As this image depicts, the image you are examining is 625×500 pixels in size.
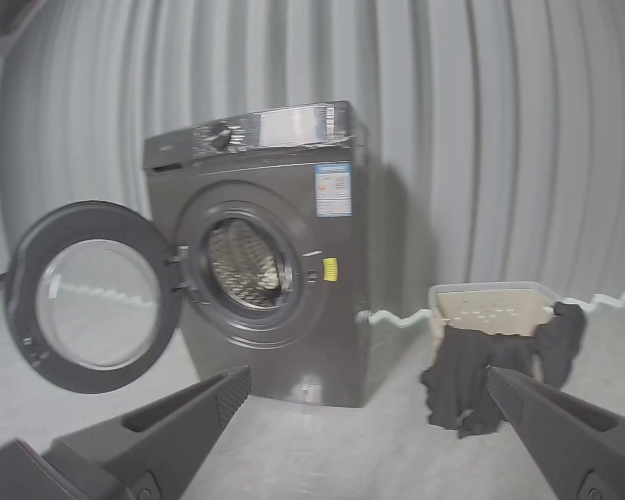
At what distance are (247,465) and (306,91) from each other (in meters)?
1.280

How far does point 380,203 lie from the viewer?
1058 millimetres

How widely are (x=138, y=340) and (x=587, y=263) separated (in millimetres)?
1864

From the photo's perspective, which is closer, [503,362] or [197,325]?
[503,362]

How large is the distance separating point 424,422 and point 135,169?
1715 millimetres

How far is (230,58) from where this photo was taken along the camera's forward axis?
0.987 meters

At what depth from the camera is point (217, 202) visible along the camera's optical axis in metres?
0.630

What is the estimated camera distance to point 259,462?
585mm

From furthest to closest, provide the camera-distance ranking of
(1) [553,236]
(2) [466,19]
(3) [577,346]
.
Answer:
(1) [553,236] > (2) [466,19] > (3) [577,346]

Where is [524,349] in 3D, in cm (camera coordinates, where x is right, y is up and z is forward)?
(46.5, -23.4, 43.1)

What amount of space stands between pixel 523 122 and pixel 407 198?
0.637m

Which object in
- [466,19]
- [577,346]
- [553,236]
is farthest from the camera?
[553,236]

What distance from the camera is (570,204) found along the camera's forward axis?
2.568ft

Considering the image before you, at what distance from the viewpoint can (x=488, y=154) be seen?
0.868 m

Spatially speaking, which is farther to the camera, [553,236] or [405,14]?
[553,236]

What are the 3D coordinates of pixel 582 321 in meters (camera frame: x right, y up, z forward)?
(0.638, -0.187, 0.395)

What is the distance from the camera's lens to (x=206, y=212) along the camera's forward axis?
0.650m

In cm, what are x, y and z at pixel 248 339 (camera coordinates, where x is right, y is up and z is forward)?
(-18.7, -25.6, 72.7)

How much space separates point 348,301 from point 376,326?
641mm

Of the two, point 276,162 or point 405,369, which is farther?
point 405,369

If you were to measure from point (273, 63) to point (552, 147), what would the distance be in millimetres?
1255

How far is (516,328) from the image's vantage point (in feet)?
2.185

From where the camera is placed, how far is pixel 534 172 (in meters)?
0.810
